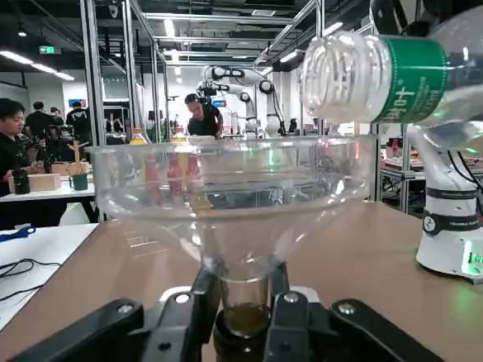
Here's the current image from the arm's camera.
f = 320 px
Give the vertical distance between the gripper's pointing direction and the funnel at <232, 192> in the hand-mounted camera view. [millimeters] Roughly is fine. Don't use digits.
Forty-nine millimetres up
